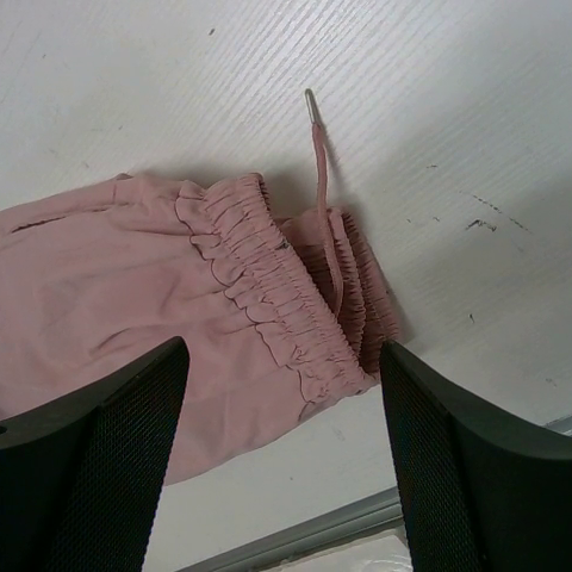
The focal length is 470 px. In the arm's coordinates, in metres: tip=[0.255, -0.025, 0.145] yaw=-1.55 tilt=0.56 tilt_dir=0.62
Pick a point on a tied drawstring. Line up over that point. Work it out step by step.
Tied drawstring: pixel (318, 137)
Where the gripper would land: (372, 228)
Offset right in the image ≈ -0.032 m
Offset up in the image ≈ 0.049 m
Image right, in the arm's axes = (cos(yaw), sin(yaw)) = (cos(-1.55), sin(-1.55)) = (0.021, -1.000)
Image up, in the arm's axes = (-sin(yaw), cos(yaw)) = (1.000, 0.021)
Move = offset right × image right + offset up × image up = -0.032 × (0.021, -1.000) + 0.049 × (1.000, 0.021) = (0.048, 0.033) m
New position = tip + move = (0.255, -0.025) + (0.048, 0.033) = (0.303, 0.008) m
Distance to move = √(0.048² + 0.033²) = 0.058 m
Lined up already (within 0.02 m)? 0.058 ≥ 0.02, so no
